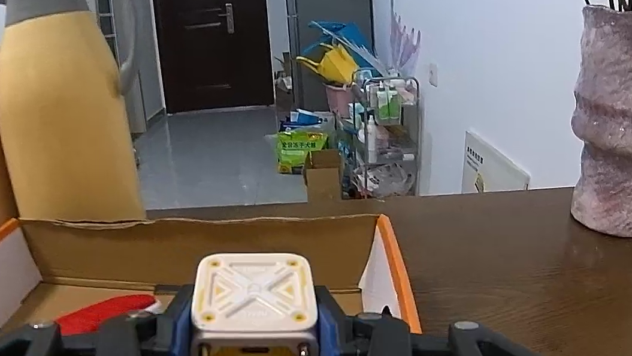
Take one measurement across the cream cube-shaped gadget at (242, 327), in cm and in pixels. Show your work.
Physical size ≈ 3.2 cm
Endpoints: (194, 327), (315, 327)
Size in the image = 315 − 194 = 121 px
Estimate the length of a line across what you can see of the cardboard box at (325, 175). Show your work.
Physical size ≈ 17.5 cm
Endpoints: (304, 175), (341, 175)
Size in the image = 341 − 304 = 37 px
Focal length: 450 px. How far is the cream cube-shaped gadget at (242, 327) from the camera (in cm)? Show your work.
Distance = focal length × physical size / size in the image = 450 × 3.2 / 121 = 11.9 cm
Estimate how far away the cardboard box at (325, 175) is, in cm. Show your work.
Distance = focal length × physical size / size in the image = 450 × 17.5 / 37 = 212.8 cm
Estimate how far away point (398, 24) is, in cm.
206.3
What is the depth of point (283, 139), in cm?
273.5
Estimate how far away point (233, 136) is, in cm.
380.3
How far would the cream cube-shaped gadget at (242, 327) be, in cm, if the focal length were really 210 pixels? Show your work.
Distance = focal length × physical size / size in the image = 210 × 3.2 / 121 = 5.6 cm
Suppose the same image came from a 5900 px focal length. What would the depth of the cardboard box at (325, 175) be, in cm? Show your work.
Distance = focal length × physical size / size in the image = 5900 × 17.5 / 37 = 2790.5 cm
